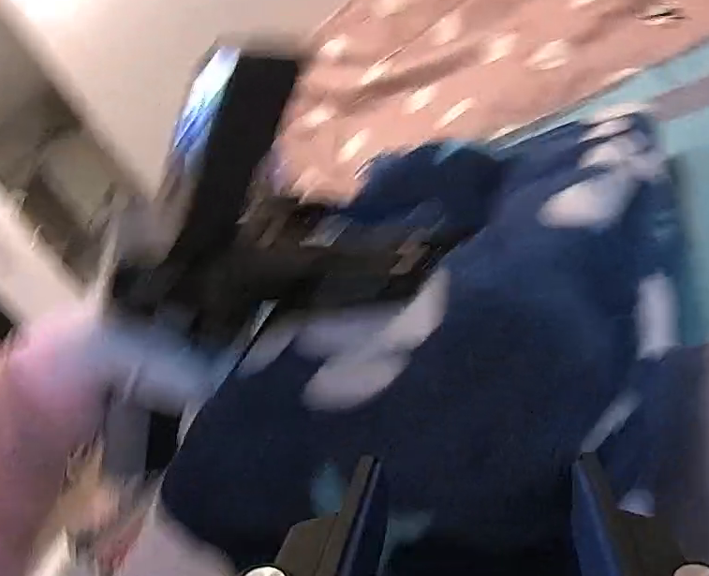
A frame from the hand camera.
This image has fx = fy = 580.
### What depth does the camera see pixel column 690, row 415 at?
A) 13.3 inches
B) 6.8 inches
B

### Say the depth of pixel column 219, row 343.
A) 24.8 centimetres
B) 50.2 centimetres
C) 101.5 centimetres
A

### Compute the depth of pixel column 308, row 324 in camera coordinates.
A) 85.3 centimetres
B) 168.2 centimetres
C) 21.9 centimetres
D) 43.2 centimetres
C

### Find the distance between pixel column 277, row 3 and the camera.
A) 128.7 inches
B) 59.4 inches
B

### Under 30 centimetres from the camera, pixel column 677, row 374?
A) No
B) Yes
B

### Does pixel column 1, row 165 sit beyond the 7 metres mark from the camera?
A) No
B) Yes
A

